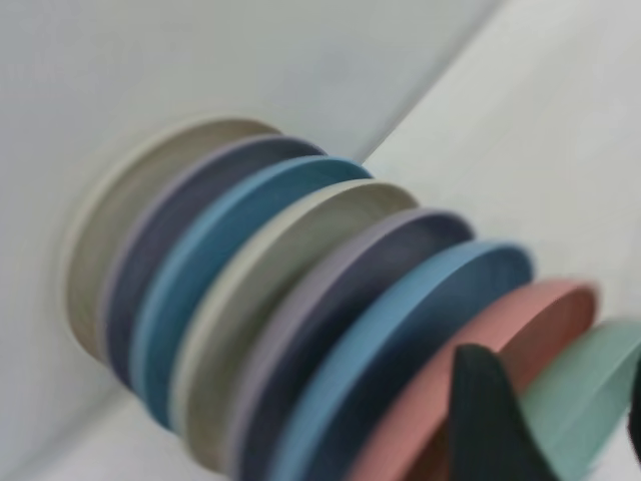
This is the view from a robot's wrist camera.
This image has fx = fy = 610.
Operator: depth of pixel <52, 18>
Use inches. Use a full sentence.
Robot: Pixel <52, 18> appears at a camera distance of 11.2 in.
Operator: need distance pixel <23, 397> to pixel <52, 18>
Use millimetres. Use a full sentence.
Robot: Measured in 3D, the distance from pixel <23, 397> to pixel <52, 18> is 256 mm.
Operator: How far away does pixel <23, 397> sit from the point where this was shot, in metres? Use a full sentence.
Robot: Along the camera's viewing axis, pixel <23, 397> is 0.416 m out.
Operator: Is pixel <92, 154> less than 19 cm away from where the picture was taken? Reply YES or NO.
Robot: NO
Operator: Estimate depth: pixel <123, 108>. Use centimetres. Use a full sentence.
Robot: In camera coordinates, pixel <123, 108> has a depth of 33.7 cm.
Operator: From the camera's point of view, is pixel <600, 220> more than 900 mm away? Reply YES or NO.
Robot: NO
